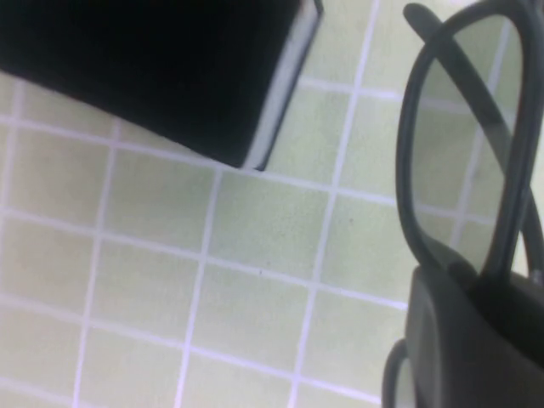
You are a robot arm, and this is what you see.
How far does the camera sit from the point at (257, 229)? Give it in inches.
It's roughly 8.1 inches from the lens.

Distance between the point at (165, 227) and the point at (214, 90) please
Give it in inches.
Looks like 2.8 inches.

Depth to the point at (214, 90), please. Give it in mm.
Approximately 168 millimeters.

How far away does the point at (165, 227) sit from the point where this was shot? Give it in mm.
I'd estimate 215 millimeters.

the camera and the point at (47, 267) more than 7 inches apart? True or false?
True

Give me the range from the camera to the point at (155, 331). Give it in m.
The camera is 0.220 meters from the point at (155, 331).

